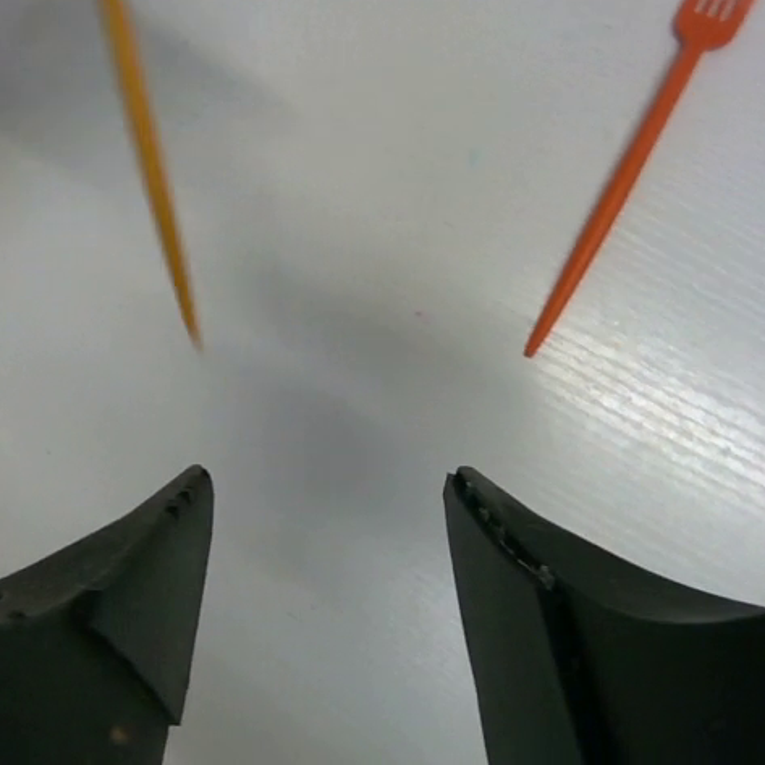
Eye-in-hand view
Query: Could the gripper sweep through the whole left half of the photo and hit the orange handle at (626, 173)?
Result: no
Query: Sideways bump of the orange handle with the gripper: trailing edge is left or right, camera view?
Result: left
